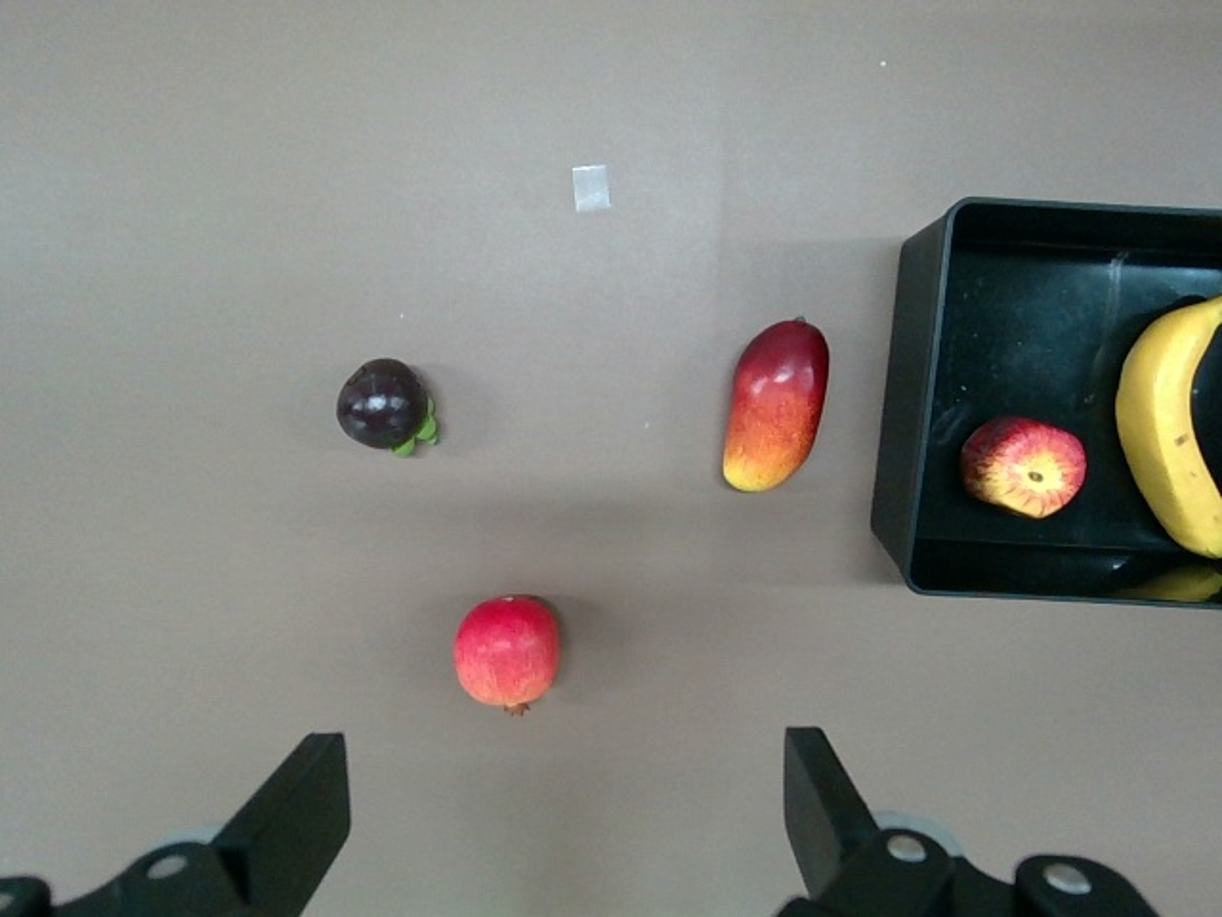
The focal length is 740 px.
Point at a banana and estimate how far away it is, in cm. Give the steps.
Pixel: (1159, 447)
Edges: (1168, 312), (1168, 535)
Apparent size = 535 - 312 = 223 px
Real size ~ 16.3 cm
Distance from the camera = focal length * real size / apparent size = 740 * 16.3 / 223 = 54.1 cm
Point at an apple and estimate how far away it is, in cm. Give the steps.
Pixel: (1020, 463)
Edges: (1006, 508), (1039, 420)
Apparent size = sqrt((1039 - 1006)**2 + (508 - 420)**2) = 94 px
Real size ~ 6.2 cm
Distance from the camera = focal length * real size / apparent size = 740 * 6.2 / 94 = 48.8 cm
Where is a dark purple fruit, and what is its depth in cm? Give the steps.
Pixel: (384, 409)
Edges: (343, 431), (424, 391)
Apparent size = sqrt((424 - 343)**2 + (431 - 391)**2) = 90 px
Real size ~ 6.1 cm
Distance from the camera = focal length * real size / apparent size = 740 * 6.1 / 90 = 50.2 cm
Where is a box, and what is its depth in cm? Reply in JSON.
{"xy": [1024, 297], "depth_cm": 53.1}
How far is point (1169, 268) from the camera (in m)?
0.525
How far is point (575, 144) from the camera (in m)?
0.511
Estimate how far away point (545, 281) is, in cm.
52.9
